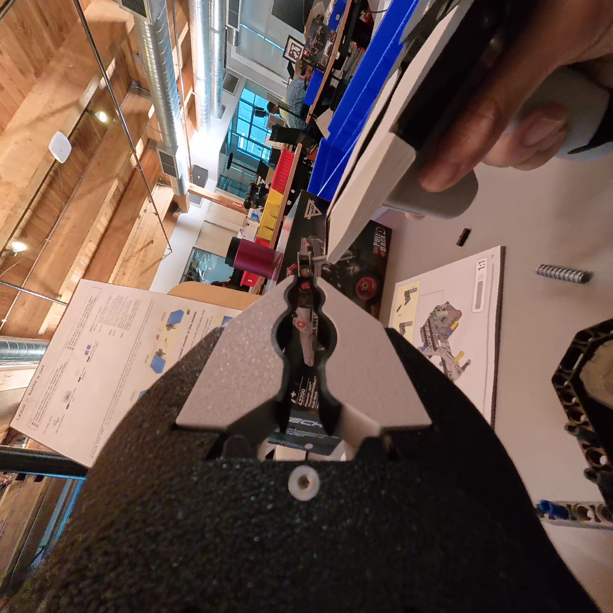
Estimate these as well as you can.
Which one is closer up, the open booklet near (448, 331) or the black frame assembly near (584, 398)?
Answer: the black frame assembly
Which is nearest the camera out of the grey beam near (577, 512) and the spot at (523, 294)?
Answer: the grey beam near (577, 512)
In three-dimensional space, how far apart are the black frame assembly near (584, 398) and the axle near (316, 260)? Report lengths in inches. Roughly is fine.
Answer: 5 inches
